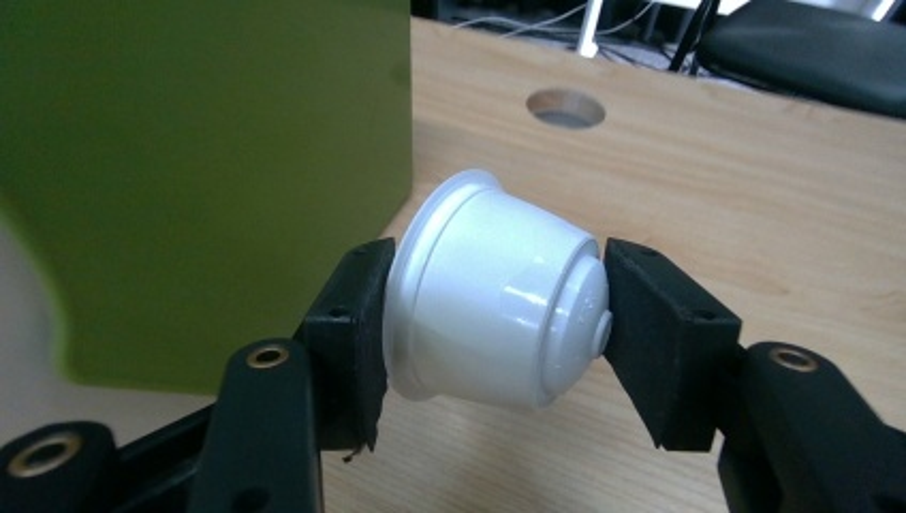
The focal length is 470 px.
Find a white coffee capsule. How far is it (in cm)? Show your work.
Location: (496, 306)
Edges: (390, 279), (608, 298)
Span in pixels = sqrt((608 - 390)**2 + (298 - 279)**2) = 219 px
Real span ~ 4.3 cm
Depth = focal length * real span / span in pixels = 470 * 4.3 / 219 = 9.2 cm
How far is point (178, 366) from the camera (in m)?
0.116
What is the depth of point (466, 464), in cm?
14.5
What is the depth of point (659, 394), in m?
0.077
